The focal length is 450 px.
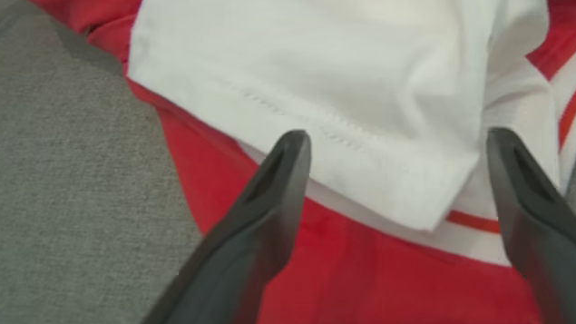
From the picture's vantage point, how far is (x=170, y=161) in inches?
7.05

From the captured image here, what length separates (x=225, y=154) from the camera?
170mm

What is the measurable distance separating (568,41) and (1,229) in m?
0.225

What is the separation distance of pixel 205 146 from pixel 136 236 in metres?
0.038

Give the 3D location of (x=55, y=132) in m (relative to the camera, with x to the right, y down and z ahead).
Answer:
(-0.099, -0.014, 0.218)

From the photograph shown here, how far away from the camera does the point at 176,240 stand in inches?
6.49

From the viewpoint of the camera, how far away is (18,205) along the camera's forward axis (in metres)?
0.209

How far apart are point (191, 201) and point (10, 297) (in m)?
0.081

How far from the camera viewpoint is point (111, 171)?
0.191 metres

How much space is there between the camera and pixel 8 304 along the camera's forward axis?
19.1 centimetres

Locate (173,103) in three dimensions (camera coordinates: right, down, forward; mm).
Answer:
(-41, -22, 176)

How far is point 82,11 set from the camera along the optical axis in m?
0.229

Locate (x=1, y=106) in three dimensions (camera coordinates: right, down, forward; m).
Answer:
(-0.140, -0.029, 0.250)

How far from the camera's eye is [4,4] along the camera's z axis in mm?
325

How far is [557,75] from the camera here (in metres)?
0.117

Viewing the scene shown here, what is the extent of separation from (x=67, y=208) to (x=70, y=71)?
7.7 cm
